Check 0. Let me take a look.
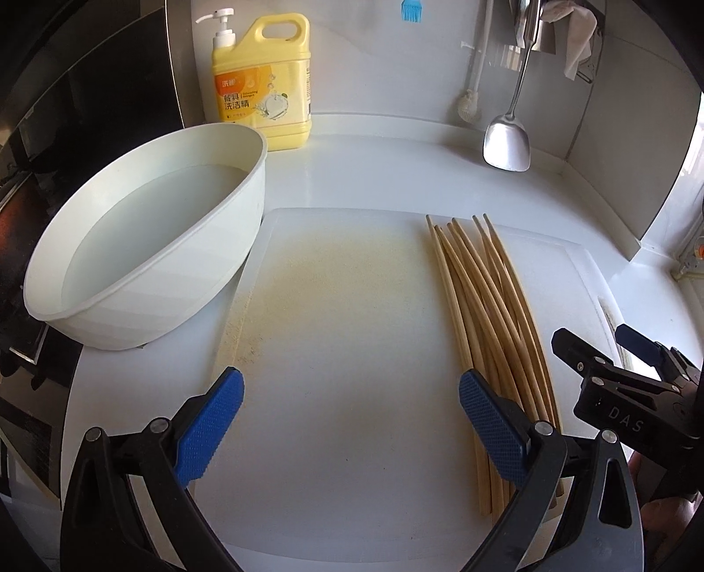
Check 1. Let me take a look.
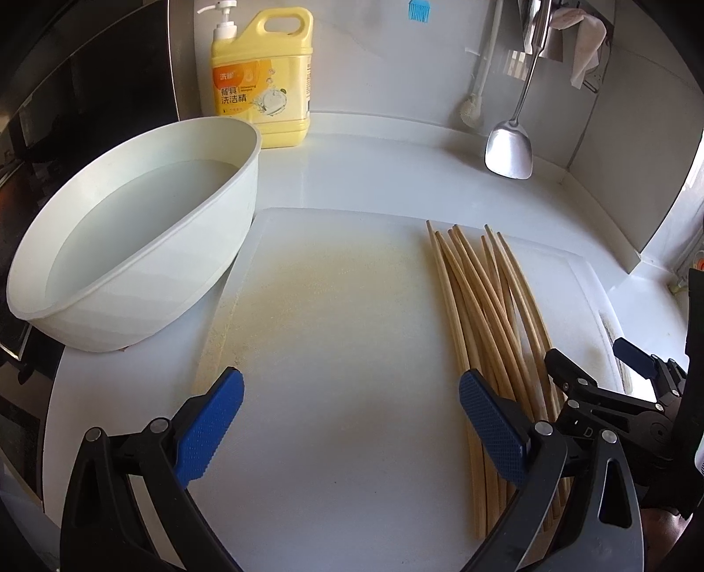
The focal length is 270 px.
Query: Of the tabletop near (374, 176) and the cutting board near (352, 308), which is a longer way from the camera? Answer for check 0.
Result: The tabletop
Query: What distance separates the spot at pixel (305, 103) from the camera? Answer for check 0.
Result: 30.6 centimeters
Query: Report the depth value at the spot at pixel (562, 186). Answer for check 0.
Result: 38.7 centimeters
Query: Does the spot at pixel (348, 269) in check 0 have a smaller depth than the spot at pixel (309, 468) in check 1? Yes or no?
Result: No
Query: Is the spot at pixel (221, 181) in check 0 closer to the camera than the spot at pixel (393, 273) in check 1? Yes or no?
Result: No
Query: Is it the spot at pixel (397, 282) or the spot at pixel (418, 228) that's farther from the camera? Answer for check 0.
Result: The spot at pixel (418, 228)
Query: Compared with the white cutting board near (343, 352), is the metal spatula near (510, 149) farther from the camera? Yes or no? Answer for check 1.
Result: Yes
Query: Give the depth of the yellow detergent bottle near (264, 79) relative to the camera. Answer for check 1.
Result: 25.1 centimeters
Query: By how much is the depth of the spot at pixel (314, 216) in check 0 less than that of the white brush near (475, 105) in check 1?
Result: 9.1 centimeters
